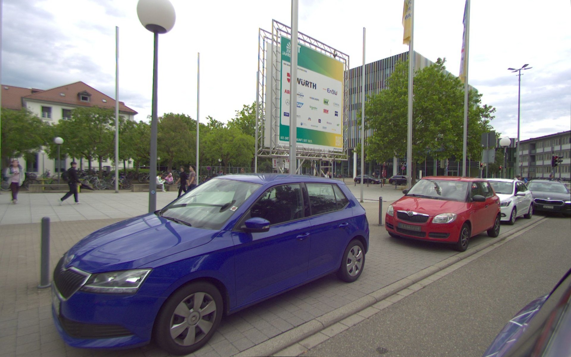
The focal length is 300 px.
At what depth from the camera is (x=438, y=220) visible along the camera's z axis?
234 inches

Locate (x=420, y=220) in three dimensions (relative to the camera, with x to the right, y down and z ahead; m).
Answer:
(2.84, 0.89, 6.04)

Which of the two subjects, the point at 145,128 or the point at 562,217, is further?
the point at 145,128

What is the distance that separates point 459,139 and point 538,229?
1724 cm

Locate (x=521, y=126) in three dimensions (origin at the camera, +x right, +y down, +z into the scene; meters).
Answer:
(29.18, -5.64, 35.94)

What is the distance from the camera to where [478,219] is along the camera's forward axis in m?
6.43

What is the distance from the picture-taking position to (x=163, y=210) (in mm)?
3557

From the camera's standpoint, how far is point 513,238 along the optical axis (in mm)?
7604

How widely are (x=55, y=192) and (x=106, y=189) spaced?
11.8 ft

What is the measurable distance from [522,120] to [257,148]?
41.1 meters

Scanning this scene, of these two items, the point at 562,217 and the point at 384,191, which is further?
the point at 384,191

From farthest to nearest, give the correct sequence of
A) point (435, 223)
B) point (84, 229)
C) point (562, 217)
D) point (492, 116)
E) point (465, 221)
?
point (492, 116), point (562, 217), point (84, 229), point (465, 221), point (435, 223)

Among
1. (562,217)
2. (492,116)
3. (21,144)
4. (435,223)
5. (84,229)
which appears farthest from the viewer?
(492,116)

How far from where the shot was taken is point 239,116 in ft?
149

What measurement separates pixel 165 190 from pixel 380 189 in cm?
1851

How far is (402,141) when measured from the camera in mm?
28646

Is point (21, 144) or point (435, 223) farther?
point (21, 144)

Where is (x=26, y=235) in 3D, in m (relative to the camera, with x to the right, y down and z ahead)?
(-5.24, 1.20, 6.06)

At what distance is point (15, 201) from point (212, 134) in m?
18.1

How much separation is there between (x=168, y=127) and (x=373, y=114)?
19043 millimetres

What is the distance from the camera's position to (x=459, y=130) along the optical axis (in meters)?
23.5

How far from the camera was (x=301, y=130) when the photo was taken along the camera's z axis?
29.0 feet

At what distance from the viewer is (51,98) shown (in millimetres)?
45870
